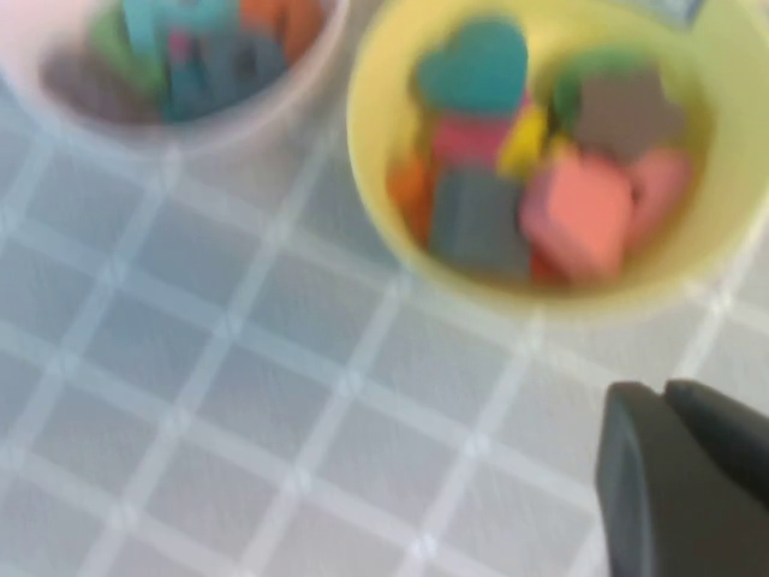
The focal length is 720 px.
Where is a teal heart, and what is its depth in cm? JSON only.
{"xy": [474, 75], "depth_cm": 22.5}
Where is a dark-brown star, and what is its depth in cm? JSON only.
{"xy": [629, 114], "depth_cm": 22.6}
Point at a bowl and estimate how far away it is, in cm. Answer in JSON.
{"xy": [711, 51], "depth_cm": 21.7}
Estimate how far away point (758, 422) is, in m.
0.098
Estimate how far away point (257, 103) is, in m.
0.237
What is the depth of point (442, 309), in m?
0.244
